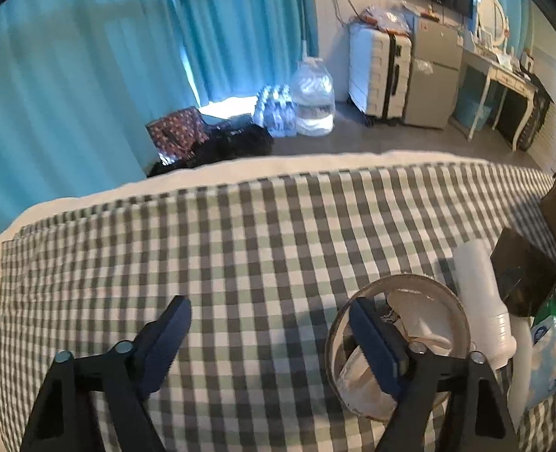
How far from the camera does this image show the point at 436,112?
123.3 centimetres

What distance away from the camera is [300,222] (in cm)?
18.7

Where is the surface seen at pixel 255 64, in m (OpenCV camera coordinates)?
(-0.152, -1.169, 1.424)

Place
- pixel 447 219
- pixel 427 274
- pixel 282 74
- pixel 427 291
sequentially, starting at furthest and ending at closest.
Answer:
pixel 282 74 > pixel 447 219 > pixel 427 274 > pixel 427 291

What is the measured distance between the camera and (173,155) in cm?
116.2

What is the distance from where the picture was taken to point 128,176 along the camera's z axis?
816mm

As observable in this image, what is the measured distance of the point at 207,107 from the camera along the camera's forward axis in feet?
5.29

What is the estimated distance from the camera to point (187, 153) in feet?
3.78

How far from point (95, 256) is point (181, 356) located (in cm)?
13.9

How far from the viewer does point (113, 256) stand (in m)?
0.18

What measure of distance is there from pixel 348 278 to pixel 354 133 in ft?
4.47

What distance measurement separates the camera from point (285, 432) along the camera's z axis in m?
0.10

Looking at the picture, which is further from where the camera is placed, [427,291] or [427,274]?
[427,274]

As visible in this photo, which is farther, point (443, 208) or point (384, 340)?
point (443, 208)

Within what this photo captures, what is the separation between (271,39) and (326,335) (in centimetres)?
176.9

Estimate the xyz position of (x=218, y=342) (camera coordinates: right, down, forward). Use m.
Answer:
(-0.039, 0.078, 0.141)

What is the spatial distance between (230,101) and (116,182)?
1.23m

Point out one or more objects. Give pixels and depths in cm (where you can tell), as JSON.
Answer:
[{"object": "black cup", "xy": [524, 277]}, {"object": "checked cloth", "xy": [239, 242], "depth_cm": 18.2}]
